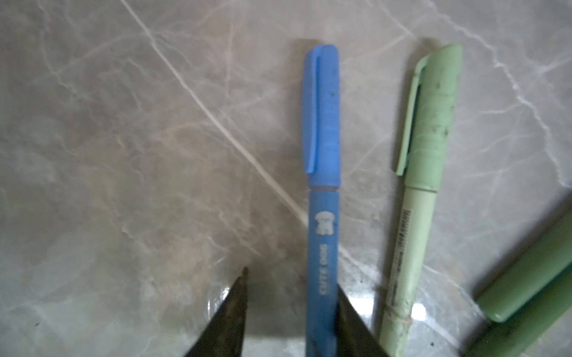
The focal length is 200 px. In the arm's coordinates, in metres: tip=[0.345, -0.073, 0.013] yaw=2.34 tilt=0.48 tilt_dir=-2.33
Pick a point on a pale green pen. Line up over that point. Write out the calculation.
Pale green pen: at (438, 68)
Going straight down, the gripper lands at: (283, 287)
Gap right in the image ≈ 0.068 m
Gap up in the image ≈ 0.094 m
Image right, in the arm's axes = (cos(yaw), sin(yaw)) = (cos(2.34), sin(2.34)) = (-0.696, 0.718)
Image up, in the arm's axes = (-sin(yaw), cos(yaw)) = (-0.718, -0.696)
Move = gap right · image right + gap up · image up = 0.068 · (-0.696, 0.718) + 0.094 · (-0.718, -0.696) = (-0.115, -0.017) m
New position = tip + move = (0.345, -0.073) + (-0.115, -0.017) = (0.230, -0.090) m
Length of the move = √((-0.115)² + (-0.017)²) = 0.116 m
Lined up to begin with (within 0.02 m)? 0.116 ≥ 0.02, so no
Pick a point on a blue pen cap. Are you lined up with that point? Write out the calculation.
Blue pen cap: at (320, 82)
Going straight down, the gripper lands at: (283, 287)
Gap right in the image ≈ 0.015 m
Gap up in the image ≈ 0.086 m
Image right, in the arm's axes = (cos(yaw), sin(yaw)) = (cos(2.34), sin(2.34)) = (-0.696, 0.718)
Image up, in the arm's axes = (-sin(yaw), cos(yaw)) = (-0.718, -0.696)
Move = gap right · image right + gap up · image up = 0.015 · (-0.696, 0.718) + 0.086 · (-0.718, -0.696) = (-0.072, -0.049) m
New position = tip + move = (0.345, -0.073) + (-0.072, -0.049) = (0.273, -0.122) m
Length of the move = √((-0.072)² + (-0.049)²) = 0.087 m
Lined up (within 0.02 m)? 0.087 ≥ 0.02, so no
